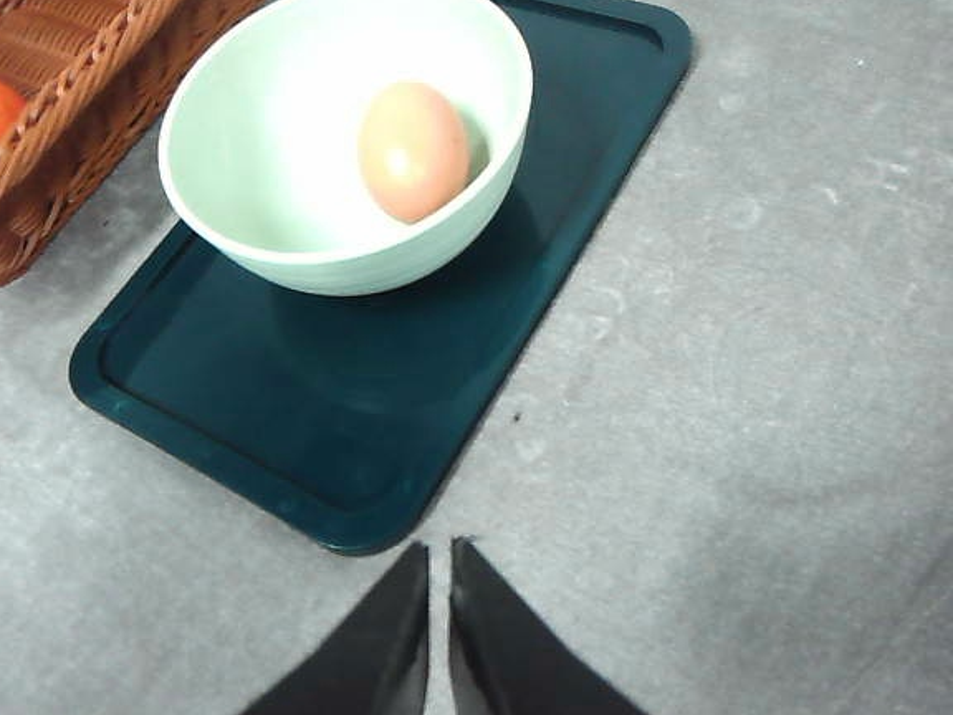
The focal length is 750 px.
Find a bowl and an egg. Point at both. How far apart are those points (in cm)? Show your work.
Bowl: at (263, 118), depth ≈ 30.1 cm
Egg: at (414, 156), depth ≈ 27.0 cm
Offset across the image ≈ 6.6 cm
Depth offset = 30.1 - 27.0 = 3.1 cm
Total distance = √(offset across the image² + depth offset²) = √(6.6² + 3.1²) = 7.3 cm
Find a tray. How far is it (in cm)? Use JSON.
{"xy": [333, 411], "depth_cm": 27.5}
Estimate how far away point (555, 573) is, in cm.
23.8
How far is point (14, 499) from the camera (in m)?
0.29
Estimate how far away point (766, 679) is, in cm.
21.5
